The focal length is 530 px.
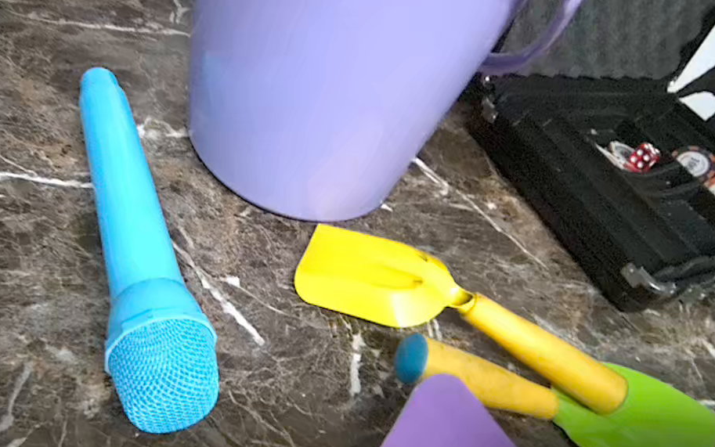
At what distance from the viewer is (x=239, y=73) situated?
0.286 meters

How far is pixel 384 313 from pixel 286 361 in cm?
6.2

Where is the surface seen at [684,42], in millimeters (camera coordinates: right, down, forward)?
(333, -172, 644)

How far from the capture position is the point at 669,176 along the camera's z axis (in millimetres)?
570

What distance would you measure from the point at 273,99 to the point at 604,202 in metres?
0.308

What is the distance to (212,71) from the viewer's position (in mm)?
301

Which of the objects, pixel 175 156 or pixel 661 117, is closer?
pixel 175 156

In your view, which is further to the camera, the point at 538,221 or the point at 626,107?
the point at 626,107

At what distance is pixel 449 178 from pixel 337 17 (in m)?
0.227

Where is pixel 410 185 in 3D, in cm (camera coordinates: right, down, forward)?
(3.7, -2.5, 42.8)

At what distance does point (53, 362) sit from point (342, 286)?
0.156m

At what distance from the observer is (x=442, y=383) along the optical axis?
8.98 inches

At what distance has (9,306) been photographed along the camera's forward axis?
22.7cm

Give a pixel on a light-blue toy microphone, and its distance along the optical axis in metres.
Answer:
[138,252], 0.231 metres

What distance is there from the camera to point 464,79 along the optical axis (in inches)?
12.44

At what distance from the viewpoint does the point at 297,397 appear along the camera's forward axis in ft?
0.850

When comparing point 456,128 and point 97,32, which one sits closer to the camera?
point 97,32

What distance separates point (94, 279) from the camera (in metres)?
0.255
